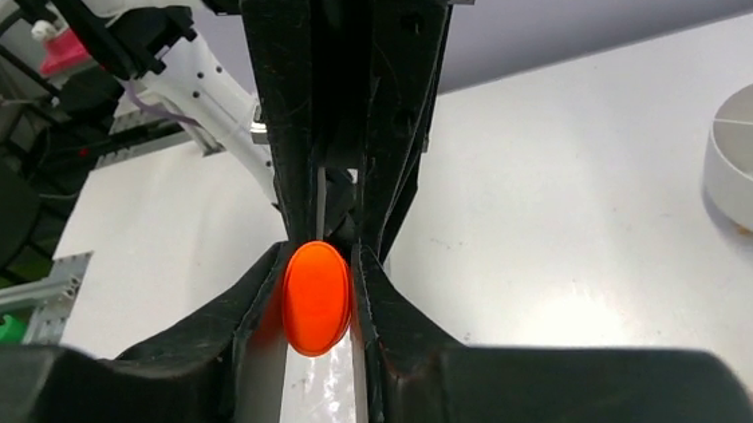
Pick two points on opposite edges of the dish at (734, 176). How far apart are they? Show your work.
True size: about 12.1 cm
Edge pixels: (730, 95), (730, 220)
Size in the image = 220 - 95 = 125 px
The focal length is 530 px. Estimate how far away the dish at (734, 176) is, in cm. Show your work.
Distance = focal length * true size / size in the image = 530 * 12.1 / 125 = 51.3 cm
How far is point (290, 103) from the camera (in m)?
0.179
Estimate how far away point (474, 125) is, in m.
0.743
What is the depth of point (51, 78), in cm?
141.4
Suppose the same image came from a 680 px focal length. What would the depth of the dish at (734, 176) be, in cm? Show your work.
Distance = focal length * true size / size in the image = 680 * 12.1 / 125 = 65.8 cm
